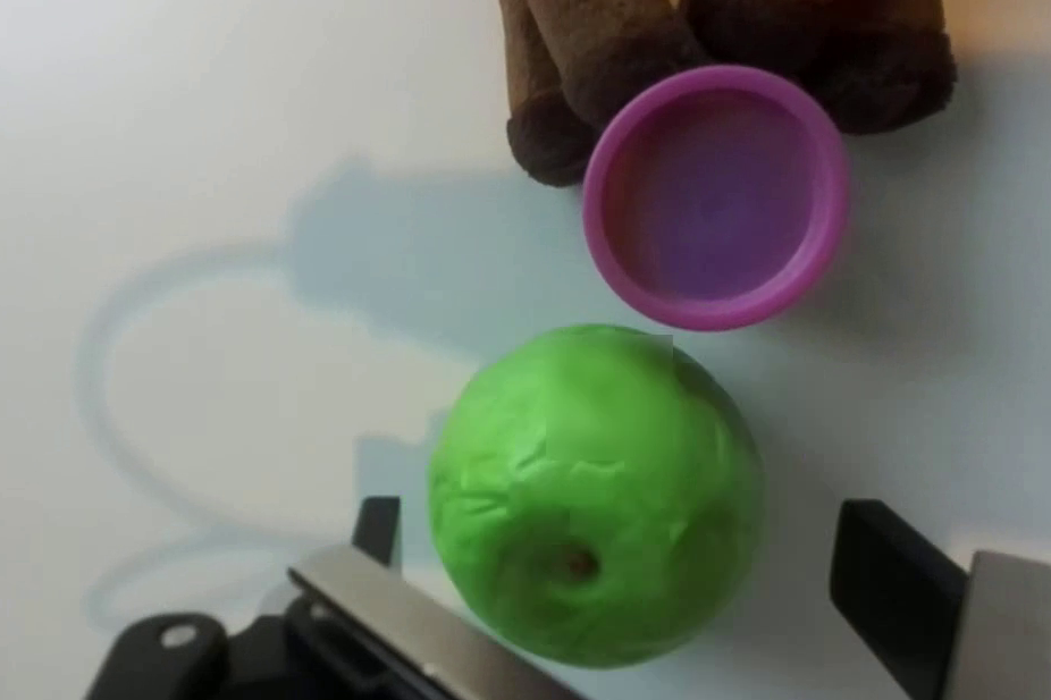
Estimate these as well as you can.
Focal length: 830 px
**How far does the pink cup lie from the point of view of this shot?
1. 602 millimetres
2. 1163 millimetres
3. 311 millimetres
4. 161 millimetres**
4

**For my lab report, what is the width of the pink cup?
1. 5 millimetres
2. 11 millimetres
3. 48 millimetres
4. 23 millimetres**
3

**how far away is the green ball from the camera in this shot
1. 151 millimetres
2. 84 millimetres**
1

